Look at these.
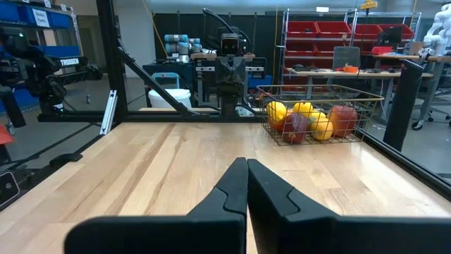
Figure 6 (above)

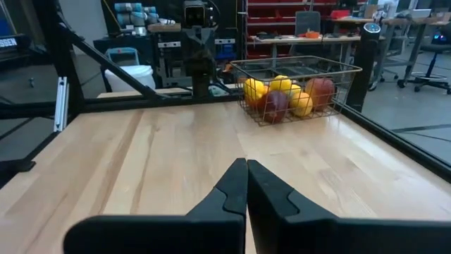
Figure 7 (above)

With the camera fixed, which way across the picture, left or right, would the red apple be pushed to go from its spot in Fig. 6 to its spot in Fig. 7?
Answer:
left
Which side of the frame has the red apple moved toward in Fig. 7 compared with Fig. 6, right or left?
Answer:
left
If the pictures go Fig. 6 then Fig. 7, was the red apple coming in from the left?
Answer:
no
